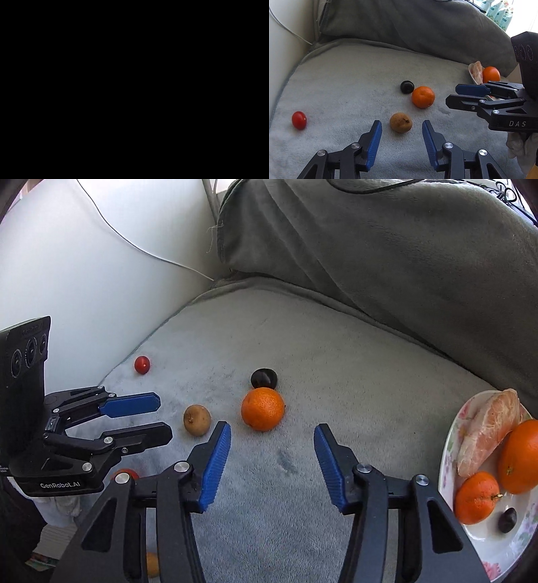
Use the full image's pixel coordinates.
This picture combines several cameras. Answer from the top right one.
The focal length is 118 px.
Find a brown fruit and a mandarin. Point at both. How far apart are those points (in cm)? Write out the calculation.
Brown fruit: pixel (400, 122), depth ≈ 14.4 cm
Mandarin: pixel (423, 97), depth ≈ 17.9 cm
Difference in the image plane ≈ 4.5 cm
Depth difference = 17.9 - 14.4 = 3.5 cm
Straight-line distance = sqrt(difference in the image plane^2 + depth difference^2) = sqrt(4.5^2 + 3.5^2) = 5.7 cm
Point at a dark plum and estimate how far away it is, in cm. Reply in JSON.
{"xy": [407, 86], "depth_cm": 20.1}
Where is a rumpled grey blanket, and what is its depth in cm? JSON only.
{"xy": [404, 15], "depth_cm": 23.5}
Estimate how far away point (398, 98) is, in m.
0.197
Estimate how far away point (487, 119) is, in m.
0.094
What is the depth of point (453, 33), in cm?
27.1
